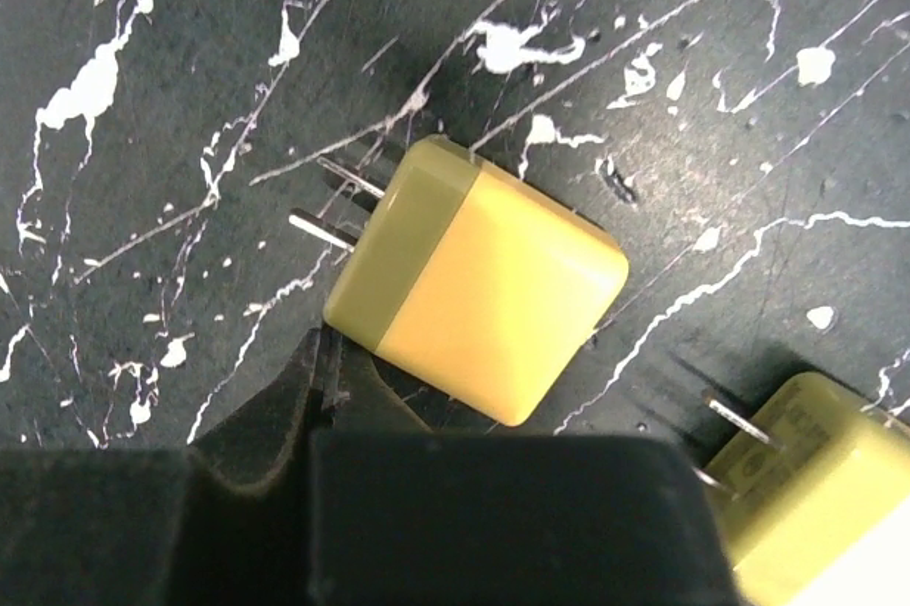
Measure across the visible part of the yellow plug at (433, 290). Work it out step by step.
Actual size ≈ 4.2 cm
Edges: (391, 362), (504, 173)
Size in the image = √((504 - 391)² + (362 - 173)²) = 220 px
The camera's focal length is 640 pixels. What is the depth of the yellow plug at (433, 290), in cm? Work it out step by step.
Distance = focal length × actual size / size in the image = 640 × 4.2 / 220 = 12.2 cm
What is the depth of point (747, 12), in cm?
11.6
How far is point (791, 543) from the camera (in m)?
0.113
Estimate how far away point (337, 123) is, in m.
0.141
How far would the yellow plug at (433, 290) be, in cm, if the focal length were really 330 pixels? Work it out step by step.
Distance = focal length × actual size / size in the image = 330 × 4.2 / 220 = 6.3 cm
